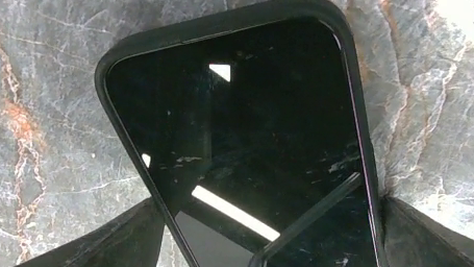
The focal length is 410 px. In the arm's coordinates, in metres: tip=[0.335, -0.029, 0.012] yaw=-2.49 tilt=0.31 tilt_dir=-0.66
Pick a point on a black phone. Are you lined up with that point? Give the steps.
Black phone: pixel (234, 106)
Spot straight below the gripper: (273, 205)
Gap right in the picture ≈ -0.011 m
Gap up in the picture ≈ 0.043 m
Picture right, in the arm's axes = (cos(yaw), sin(yaw)) = (cos(-2.49), sin(-2.49)) = (-0.795, -0.606)
Picture up, in the arm's axes = (-sin(yaw), cos(yaw)) = (0.606, -0.795)
Move = gap right × picture right + gap up × picture up = -0.011 × (-0.795, -0.606) + 0.043 × (0.606, -0.795) = (0.035, -0.028) m
New position = tip + move = (0.335, -0.029) + (0.035, -0.028) = (0.370, -0.057) m
Distance to move = √(0.035² + (-0.028)²) = 0.045 m
Lined up (within 0.02 m)? 0.045 ≥ 0.02, so no
